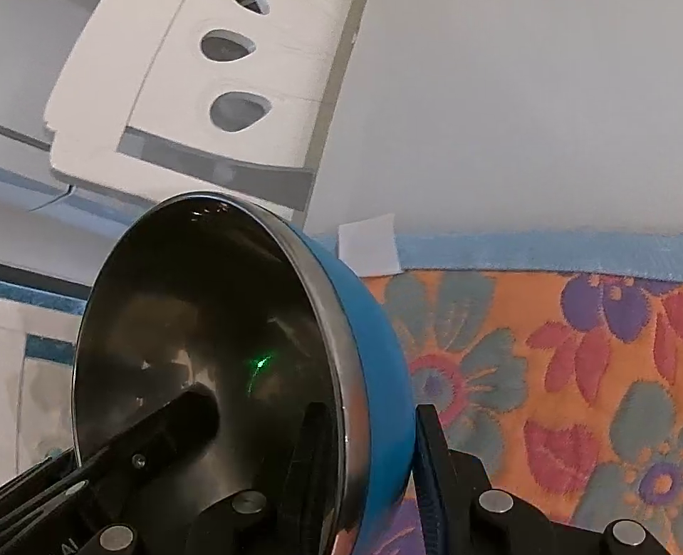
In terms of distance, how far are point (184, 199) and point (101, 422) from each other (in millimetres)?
89

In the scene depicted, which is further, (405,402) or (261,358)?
(261,358)

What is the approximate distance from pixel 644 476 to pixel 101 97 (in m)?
0.368

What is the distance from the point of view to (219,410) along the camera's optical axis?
6.06 inches

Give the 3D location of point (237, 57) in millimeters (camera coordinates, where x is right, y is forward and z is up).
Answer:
(-90, 336, 189)

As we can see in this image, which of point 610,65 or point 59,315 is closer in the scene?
point 610,65

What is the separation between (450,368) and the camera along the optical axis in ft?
0.626

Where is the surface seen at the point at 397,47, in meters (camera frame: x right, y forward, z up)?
(0.037, 0.278, 0.162)

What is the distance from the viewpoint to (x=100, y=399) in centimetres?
13.9

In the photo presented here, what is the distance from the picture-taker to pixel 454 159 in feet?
0.742

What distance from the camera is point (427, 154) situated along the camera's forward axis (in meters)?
0.238

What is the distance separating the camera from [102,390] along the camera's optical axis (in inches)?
5.52

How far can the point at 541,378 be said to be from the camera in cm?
16.5

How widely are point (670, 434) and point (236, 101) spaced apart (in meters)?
0.358

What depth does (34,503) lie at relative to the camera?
87 mm

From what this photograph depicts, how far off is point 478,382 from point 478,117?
142 mm

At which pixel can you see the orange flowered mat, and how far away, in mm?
[679, 408], 126 mm

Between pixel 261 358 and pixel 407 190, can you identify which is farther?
pixel 407 190
